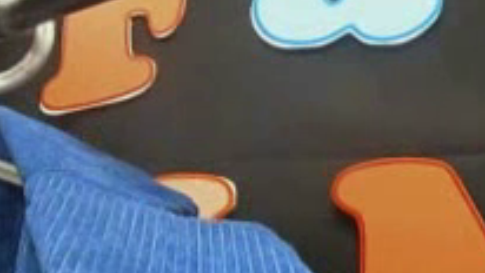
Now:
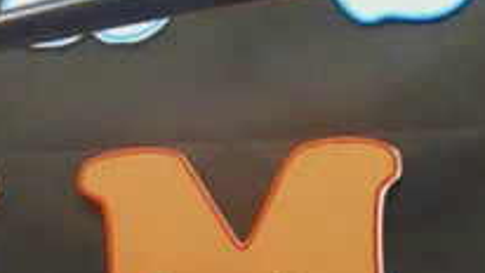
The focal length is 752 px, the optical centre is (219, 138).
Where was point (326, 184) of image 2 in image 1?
out of view
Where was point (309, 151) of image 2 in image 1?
out of view
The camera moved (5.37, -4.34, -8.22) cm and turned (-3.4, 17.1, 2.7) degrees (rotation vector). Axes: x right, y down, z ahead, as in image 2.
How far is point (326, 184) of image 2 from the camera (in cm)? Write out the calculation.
In image 1: out of view, so can't triangulate
Estimated depth ≈ 86.1 cm
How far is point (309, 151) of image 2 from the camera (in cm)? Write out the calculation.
In image 1: out of view, so can't triangulate
Estimated depth ≈ 87.5 cm
